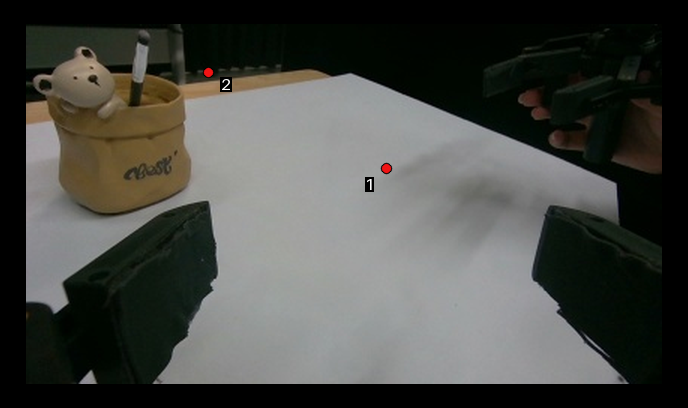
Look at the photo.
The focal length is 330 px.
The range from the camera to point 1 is 0.371 m.
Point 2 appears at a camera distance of 2.138 m.
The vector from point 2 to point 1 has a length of 2.169 m.
